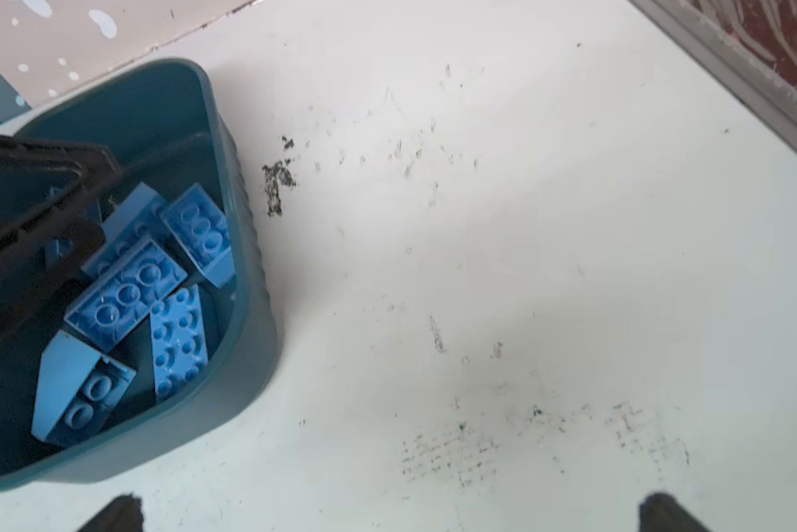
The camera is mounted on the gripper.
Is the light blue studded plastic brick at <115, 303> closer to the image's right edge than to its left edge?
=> No
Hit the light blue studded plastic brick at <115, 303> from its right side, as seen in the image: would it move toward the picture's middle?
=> No
